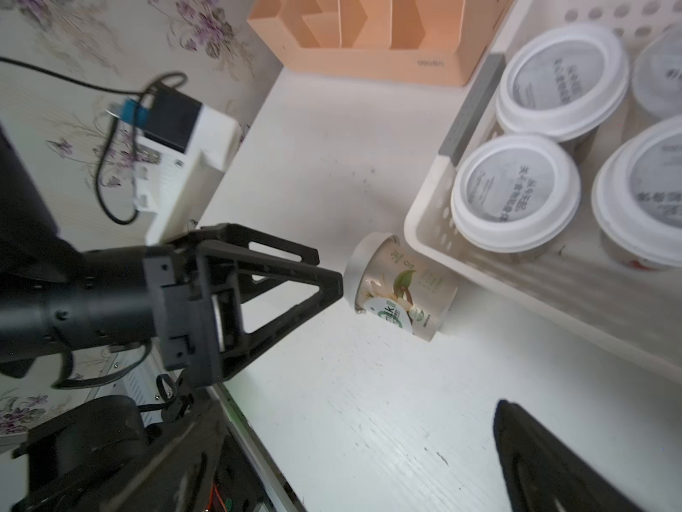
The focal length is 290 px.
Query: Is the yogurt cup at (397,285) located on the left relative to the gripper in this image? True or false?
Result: False.
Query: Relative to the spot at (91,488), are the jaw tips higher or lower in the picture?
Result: Higher.
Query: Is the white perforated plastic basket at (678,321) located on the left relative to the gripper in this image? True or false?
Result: False.
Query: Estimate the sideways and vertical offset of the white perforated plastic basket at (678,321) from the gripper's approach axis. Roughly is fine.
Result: Right 20 centimetres, then down 3 centimetres.
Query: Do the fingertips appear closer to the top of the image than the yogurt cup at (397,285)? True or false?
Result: False.
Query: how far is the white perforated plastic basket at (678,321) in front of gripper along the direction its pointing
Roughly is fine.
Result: 8 centimetres.
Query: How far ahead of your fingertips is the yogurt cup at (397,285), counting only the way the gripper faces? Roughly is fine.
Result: 11 centimetres.
